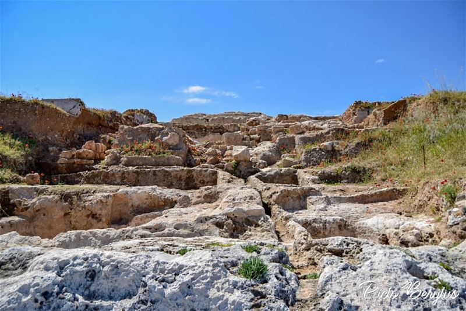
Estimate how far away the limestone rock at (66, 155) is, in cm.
872.7
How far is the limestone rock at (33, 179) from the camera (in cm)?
733.6
